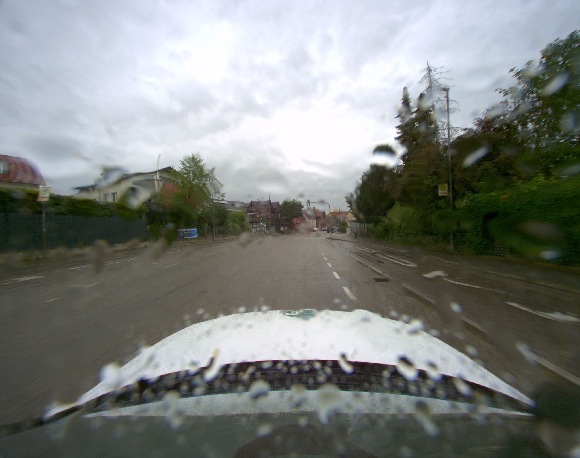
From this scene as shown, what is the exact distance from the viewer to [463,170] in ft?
33.7

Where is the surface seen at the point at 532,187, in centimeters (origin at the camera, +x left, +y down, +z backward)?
(-781, -130, -710)

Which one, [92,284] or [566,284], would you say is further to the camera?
[92,284]

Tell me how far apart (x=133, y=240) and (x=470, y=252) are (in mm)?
20140

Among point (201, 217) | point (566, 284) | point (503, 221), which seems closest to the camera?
point (566, 284)

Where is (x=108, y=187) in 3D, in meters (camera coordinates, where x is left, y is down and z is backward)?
(25.62, -5.47, -29.94)

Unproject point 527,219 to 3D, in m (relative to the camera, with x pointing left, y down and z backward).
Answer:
(-7.67, -0.26, -7.13)

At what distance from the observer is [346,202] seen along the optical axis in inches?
994

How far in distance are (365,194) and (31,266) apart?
2207 centimetres

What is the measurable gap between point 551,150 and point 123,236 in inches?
892

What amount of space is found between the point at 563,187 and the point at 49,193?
19.4 m

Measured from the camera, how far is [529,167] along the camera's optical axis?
971 cm

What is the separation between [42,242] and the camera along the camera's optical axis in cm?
993

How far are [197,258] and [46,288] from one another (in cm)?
593

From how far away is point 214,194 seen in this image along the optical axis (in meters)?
26.6

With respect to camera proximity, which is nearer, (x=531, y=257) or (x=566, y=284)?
(x=566, y=284)

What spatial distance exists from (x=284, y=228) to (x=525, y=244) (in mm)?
68111

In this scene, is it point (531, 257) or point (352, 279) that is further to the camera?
point (531, 257)

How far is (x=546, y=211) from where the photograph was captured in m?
6.53

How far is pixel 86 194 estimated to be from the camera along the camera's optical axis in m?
36.7

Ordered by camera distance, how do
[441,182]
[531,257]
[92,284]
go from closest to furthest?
[92,284] → [531,257] → [441,182]

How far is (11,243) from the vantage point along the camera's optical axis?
353 inches

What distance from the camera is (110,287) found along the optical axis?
5826 mm
